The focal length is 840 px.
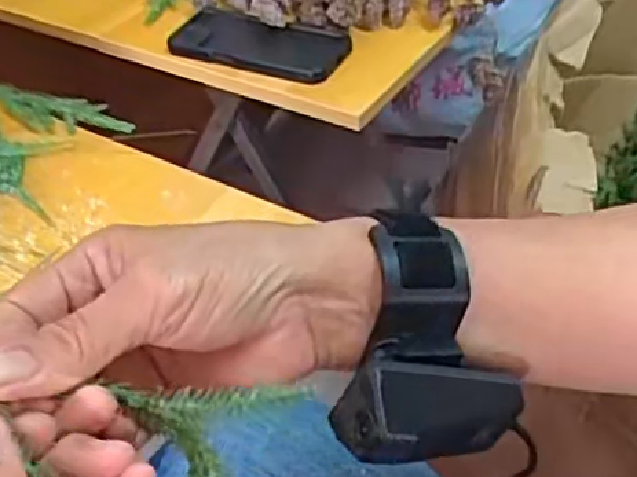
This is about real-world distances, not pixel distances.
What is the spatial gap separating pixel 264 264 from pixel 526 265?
10.5cm

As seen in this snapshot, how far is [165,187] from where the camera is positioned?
0.651m

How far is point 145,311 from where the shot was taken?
27.6 centimetres

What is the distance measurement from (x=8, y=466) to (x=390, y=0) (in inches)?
26.07

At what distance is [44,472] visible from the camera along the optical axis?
0.867ft

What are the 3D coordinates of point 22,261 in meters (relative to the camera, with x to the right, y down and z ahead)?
(-0.206, 0.017, 0.585)

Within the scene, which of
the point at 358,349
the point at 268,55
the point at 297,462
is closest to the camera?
the point at 358,349

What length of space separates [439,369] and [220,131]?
0.790 meters

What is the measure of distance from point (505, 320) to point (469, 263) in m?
0.027

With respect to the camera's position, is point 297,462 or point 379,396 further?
point 297,462

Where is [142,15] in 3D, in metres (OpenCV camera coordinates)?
(-0.179, -0.226, 0.863)

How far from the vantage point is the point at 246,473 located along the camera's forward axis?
442mm

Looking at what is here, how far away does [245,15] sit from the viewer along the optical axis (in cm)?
81.2

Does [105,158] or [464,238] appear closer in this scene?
[464,238]

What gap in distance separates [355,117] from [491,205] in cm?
19.1

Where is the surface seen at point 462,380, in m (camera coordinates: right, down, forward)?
(0.053, 0.052, 0.304)

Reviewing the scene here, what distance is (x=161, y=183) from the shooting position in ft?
2.145

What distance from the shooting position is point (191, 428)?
0.277 m

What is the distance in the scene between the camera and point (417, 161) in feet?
4.772

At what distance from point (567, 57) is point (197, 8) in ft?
1.301

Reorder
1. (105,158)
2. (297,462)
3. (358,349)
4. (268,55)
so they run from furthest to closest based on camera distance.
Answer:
1. (268,55)
2. (105,158)
3. (297,462)
4. (358,349)

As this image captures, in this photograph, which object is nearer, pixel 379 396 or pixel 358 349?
pixel 379 396

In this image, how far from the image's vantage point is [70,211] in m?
0.628
